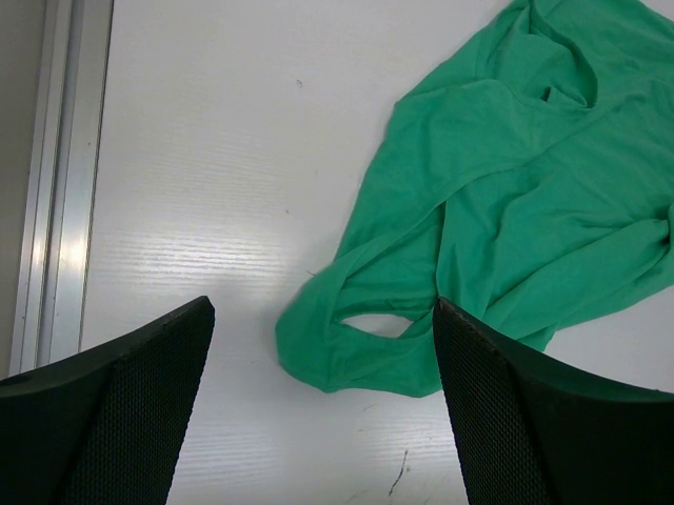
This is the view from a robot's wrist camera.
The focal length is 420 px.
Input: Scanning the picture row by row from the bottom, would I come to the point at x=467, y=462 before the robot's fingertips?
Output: Yes.
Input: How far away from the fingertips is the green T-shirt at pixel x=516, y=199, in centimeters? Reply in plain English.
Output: 31.7 centimetres in a straight line.
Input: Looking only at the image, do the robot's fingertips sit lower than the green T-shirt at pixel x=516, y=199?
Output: Yes.
